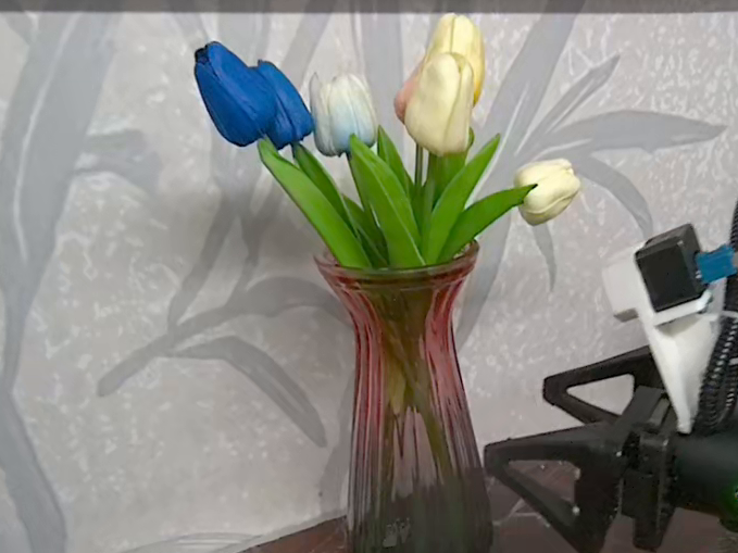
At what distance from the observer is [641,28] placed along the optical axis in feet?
2.200

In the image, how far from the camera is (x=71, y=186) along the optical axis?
528mm

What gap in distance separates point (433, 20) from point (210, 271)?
24.5 cm

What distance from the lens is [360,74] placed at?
58.7cm

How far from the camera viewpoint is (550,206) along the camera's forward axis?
18.89 inches

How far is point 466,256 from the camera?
0.448 m

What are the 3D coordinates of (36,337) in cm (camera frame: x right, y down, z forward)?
(-21.2, 4.3, 53.2)

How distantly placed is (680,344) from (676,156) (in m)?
0.425

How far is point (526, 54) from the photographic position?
634 millimetres

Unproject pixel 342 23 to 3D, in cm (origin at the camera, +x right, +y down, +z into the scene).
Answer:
(-1.1, -16.3, 57.5)

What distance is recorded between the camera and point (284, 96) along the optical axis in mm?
432

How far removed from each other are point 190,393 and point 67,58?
0.216 m

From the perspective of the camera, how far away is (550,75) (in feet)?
2.123

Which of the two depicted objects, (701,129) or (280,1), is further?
(701,129)

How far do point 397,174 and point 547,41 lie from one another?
0.275 m

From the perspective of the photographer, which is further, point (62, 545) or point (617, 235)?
point (617, 235)

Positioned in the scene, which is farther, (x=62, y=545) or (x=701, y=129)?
(x=701, y=129)

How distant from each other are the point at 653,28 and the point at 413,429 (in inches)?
17.23

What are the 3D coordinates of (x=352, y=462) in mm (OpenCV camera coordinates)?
(-8, 116, 480)

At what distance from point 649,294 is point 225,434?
1.196 feet

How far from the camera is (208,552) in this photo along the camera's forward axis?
59.3 centimetres
